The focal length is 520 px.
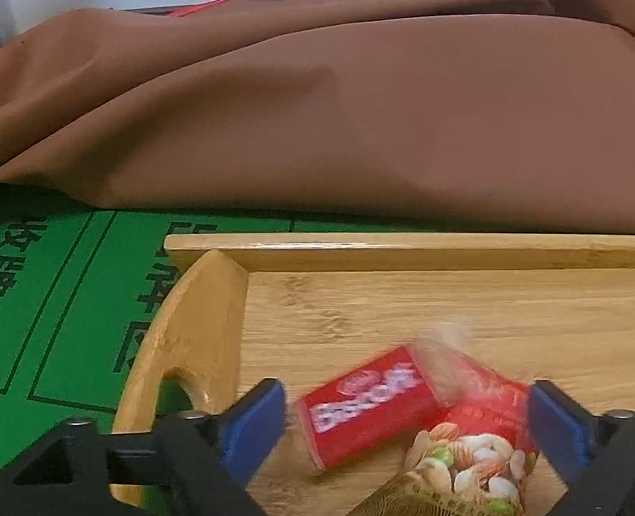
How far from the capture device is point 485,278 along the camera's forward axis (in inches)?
10.04

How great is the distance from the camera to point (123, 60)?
28.1cm

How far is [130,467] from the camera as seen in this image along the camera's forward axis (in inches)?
3.73

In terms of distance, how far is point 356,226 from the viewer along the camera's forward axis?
0.296 m

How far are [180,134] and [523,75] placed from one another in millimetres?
221

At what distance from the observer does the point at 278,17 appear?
0.318 m

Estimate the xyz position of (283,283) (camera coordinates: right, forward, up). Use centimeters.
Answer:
(-1.7, 25.6, -1.2)

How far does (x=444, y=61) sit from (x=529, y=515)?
26.1 centimetres

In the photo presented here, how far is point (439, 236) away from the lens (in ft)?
0.840

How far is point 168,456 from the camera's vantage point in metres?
0.087

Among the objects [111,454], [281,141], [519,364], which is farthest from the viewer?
[281,141]

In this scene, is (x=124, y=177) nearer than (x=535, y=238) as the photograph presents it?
No

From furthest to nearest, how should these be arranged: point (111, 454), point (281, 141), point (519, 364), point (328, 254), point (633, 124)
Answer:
point (633, 124), point (281, 141), point (328, 254), point (519, 364), point (111, 454)

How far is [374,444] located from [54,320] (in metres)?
0.184

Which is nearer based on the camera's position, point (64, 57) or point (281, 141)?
point (281, 141)

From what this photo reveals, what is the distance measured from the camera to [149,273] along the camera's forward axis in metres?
0.279

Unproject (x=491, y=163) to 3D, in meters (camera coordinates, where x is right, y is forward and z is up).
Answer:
(0.098, 0.283, 0.055)

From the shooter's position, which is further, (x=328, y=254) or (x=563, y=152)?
(x=563, y=152)

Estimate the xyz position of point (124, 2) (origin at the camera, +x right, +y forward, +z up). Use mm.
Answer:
(-333, 747, 412)

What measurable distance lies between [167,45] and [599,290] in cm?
28.5

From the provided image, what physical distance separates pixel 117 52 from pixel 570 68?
30.6 centimetres

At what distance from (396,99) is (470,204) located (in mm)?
74

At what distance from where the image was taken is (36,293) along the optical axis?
0.883 feet
